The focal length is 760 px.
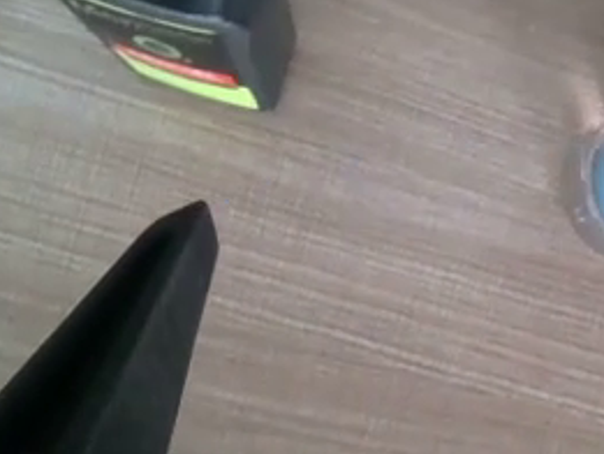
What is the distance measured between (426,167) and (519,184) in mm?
40

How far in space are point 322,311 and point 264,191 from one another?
5.4cm

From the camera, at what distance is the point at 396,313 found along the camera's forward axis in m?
0.307

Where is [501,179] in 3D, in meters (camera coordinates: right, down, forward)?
(0.084, -0.020, 0.310)

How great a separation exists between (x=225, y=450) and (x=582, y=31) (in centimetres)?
23.1

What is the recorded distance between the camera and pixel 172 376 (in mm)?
107

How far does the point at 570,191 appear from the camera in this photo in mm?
299

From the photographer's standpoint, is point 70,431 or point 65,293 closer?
point 70,431

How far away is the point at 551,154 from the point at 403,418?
0.127 metres

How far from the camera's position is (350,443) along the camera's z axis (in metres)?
0.303

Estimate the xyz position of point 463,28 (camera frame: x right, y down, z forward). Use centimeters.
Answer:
(7.0, -8.5, 31.9)

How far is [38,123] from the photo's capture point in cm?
32.6

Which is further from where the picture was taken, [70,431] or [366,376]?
[366,376]

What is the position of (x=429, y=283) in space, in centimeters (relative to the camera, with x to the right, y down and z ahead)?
(5.3, 2.3, 30.7)

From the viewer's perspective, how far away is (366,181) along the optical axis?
0.314m

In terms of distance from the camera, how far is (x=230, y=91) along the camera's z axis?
0.966ft

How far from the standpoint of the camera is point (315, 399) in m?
0.306

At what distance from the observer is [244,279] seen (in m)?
0.313

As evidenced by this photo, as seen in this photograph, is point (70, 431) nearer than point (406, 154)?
Yes

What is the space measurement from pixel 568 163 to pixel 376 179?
82 millimetres

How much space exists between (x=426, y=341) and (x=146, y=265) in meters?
0.215
